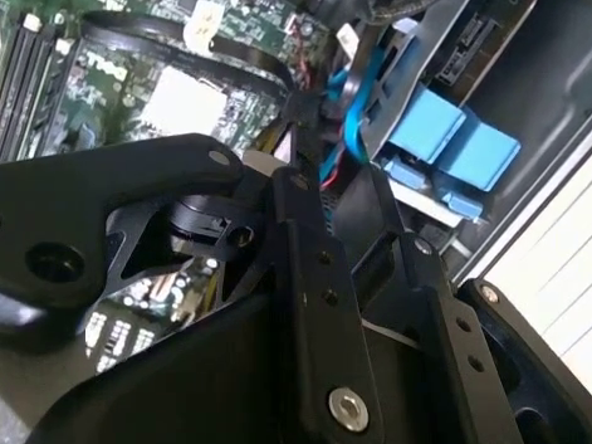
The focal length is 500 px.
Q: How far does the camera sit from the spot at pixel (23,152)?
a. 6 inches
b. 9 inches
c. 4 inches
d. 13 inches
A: d. 13 inches
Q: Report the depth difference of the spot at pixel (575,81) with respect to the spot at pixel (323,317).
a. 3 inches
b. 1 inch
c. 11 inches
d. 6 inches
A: d. 6 inches
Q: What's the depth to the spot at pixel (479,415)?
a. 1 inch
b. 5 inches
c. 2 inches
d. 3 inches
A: d. 3 inches
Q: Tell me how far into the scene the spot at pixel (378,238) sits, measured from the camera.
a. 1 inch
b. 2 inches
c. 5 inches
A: c. 5 inches
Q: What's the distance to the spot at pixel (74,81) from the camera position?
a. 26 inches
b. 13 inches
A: b. 13 inches
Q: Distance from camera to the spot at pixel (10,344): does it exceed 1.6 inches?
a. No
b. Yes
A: b. Yes
